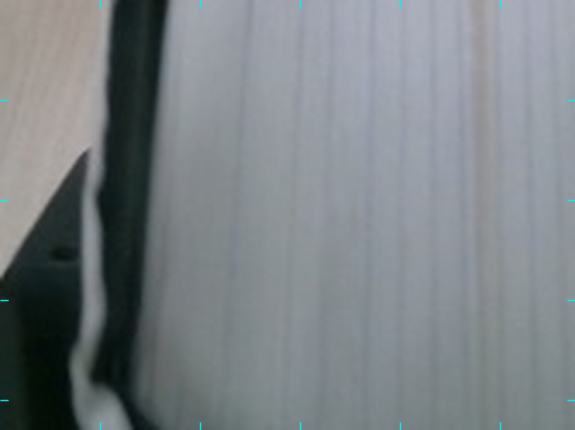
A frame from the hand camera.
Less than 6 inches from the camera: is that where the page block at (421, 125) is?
Yes.
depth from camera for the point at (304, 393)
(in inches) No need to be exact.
3 inches.
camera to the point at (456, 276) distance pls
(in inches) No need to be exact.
3 inches.
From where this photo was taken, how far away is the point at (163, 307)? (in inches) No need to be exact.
3 inches.
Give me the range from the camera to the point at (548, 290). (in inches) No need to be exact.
3 inches.
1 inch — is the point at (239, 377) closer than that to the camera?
No.
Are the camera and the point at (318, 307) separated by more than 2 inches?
Yes.
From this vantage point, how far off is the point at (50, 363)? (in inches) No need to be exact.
3 inches.
